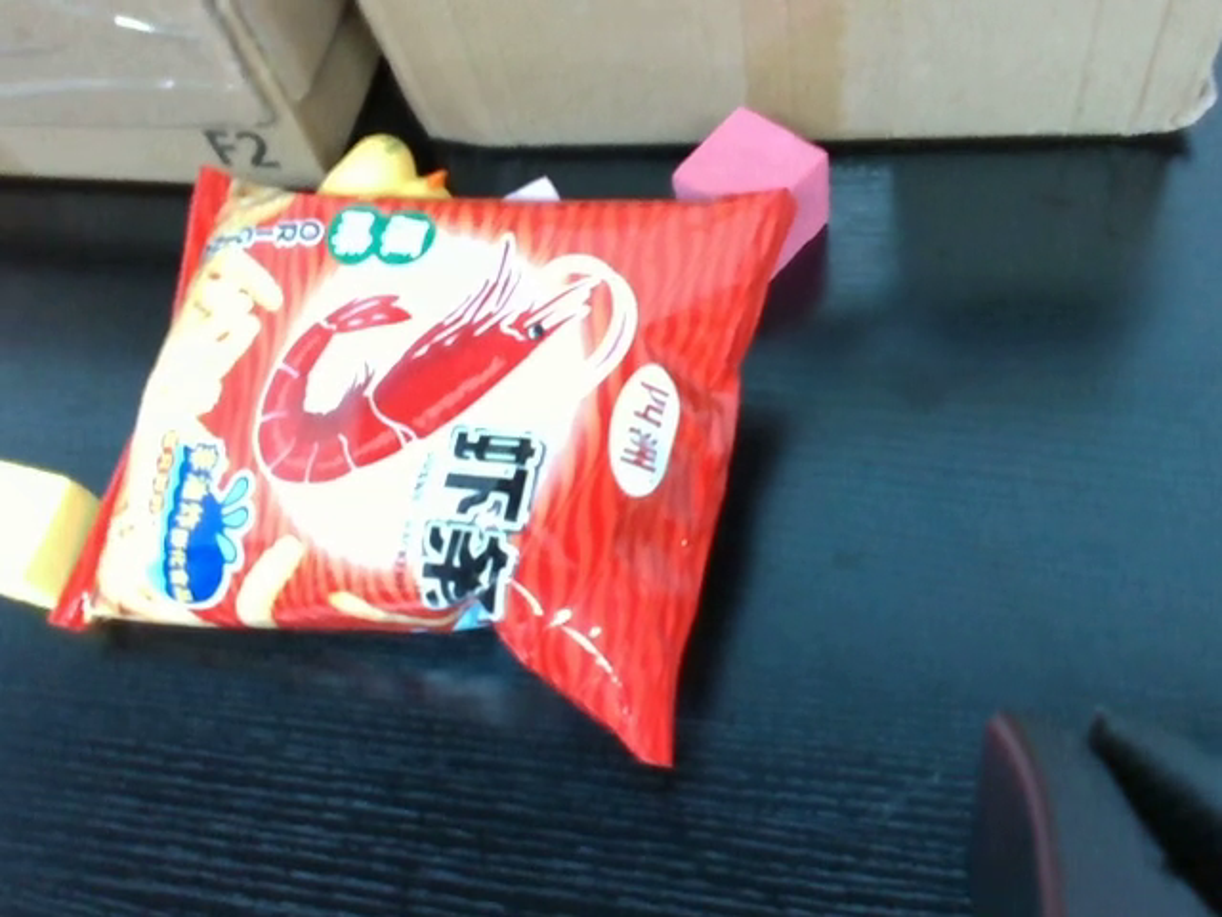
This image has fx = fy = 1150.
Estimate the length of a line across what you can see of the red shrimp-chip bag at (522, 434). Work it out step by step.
True size ≈ 17.5 cm
Edges: (161, 354), (724, 479)
Size in the image = √((724 - 161)² + (479 - 354)²) = 577 px
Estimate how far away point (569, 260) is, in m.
0.316
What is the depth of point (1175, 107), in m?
0.383
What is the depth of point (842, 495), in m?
0.356
